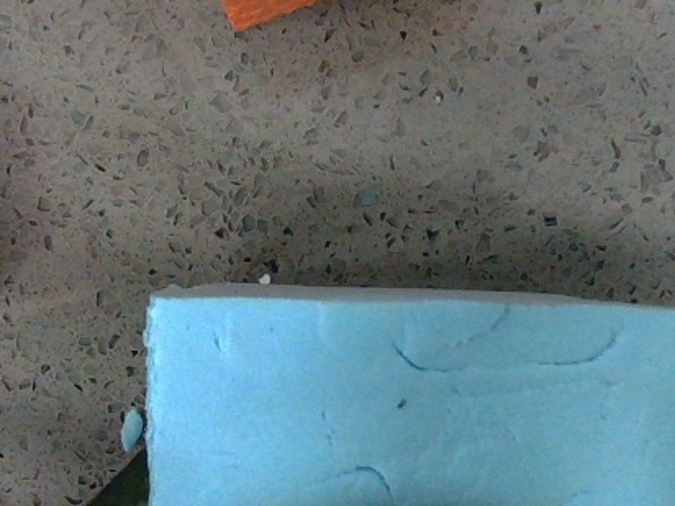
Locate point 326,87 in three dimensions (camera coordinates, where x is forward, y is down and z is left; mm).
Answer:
(124, -30, 2)

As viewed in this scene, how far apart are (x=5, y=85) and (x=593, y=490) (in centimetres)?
11.9

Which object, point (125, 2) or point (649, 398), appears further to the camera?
point (125, 2)

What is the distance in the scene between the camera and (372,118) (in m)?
0.124

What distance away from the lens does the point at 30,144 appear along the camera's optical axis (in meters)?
0.122

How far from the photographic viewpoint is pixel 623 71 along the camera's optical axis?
12.7 cm

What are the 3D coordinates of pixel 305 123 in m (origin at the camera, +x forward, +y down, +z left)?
(0.124, -0.024, 0.006)

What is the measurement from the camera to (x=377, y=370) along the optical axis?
62 mm

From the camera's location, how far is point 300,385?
0.203 feet

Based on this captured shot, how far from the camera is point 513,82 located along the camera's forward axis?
0.412ft

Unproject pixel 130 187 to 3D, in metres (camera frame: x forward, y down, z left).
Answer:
(0.123, -0.012, 0.039)

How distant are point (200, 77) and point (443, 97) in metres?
0.045

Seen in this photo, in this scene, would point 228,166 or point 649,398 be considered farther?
point 228,166

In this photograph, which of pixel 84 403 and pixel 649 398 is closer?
pixel 649 398

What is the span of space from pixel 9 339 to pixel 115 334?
20 mm

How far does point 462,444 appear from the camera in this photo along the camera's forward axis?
0.203 feet

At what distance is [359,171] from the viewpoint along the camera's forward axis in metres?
0.124

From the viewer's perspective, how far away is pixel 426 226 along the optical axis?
123mm

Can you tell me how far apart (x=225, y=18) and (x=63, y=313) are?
6.3cm
